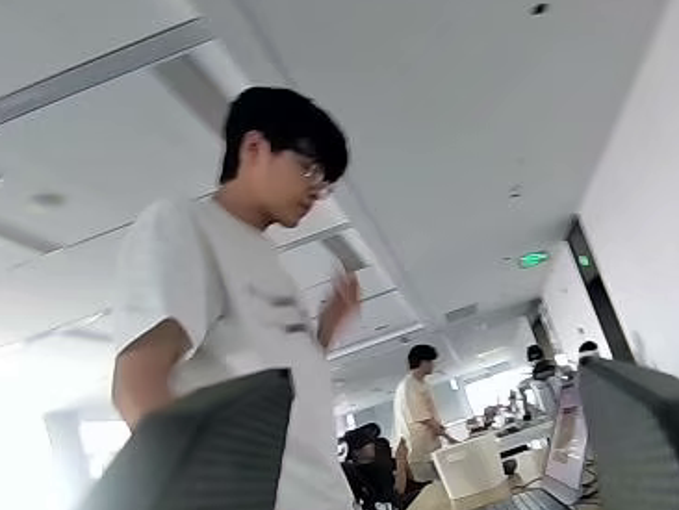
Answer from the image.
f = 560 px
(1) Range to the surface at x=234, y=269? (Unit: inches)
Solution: 37.9 inches
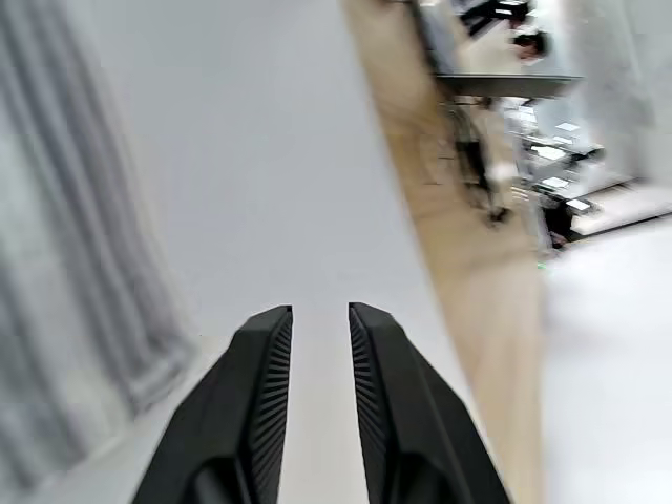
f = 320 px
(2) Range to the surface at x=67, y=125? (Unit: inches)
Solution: 4.3 inches
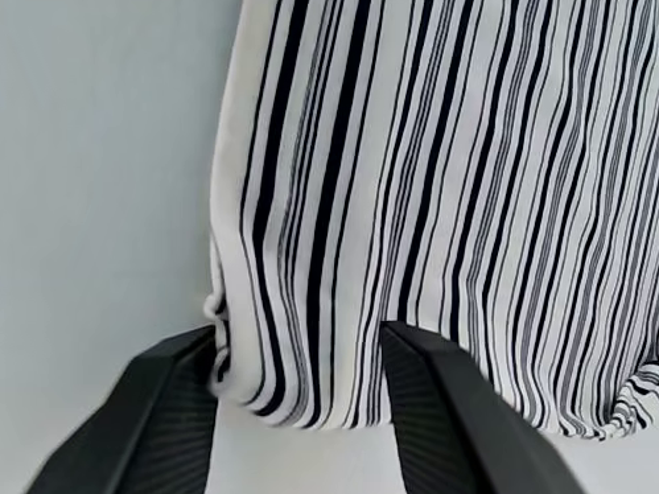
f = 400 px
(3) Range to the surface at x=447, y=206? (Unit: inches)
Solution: 5.5 inches
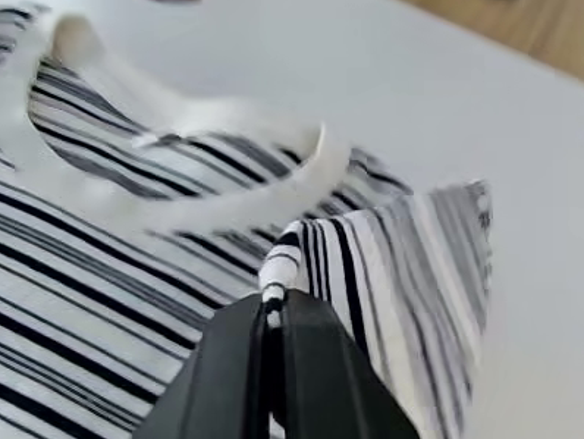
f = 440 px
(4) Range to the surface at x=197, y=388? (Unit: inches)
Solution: 2.6 inches
